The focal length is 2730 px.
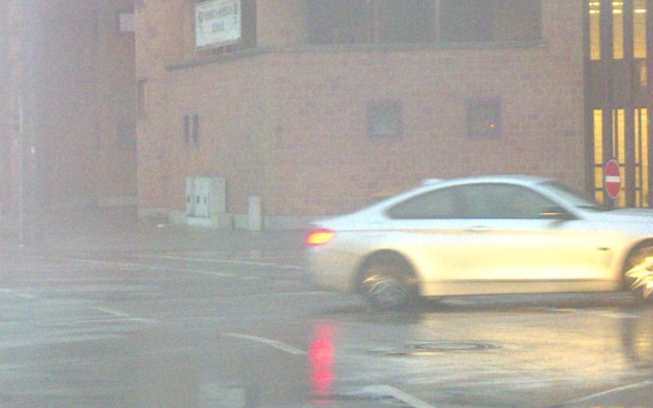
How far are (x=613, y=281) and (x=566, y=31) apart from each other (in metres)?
39.1

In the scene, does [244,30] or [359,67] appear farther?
[244,30]

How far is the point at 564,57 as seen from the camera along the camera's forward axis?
66467mm

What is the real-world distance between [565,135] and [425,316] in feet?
126

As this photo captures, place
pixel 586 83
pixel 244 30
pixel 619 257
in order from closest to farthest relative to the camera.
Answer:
1. pixel 619 257
2. pixel 586 83
3. pixel 244 30

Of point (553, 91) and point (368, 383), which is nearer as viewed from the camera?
point (368, 383)

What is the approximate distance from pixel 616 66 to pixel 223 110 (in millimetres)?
12441

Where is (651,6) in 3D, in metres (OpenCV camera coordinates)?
(7.92, -4.78, 66.48)

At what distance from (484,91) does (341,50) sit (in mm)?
3634

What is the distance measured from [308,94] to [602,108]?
7.18 m

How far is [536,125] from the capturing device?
66.6 metres

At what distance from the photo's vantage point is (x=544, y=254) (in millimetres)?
27976

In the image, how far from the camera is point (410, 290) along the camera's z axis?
2842 cm

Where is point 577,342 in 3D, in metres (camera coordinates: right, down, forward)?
(2.56, 1.41, 27.92)

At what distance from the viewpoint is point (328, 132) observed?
219 ft

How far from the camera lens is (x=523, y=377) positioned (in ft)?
92.0

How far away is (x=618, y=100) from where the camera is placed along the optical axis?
220 ft

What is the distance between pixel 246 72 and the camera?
235 ft

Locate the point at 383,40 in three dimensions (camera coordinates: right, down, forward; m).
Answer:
(1.64, -4.65, 78.16)

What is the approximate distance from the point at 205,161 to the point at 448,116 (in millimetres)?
11868

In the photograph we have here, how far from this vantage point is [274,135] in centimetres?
6848

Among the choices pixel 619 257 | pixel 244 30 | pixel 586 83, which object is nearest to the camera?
pixel 619 257

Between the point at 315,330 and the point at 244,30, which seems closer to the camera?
the point at 315,330
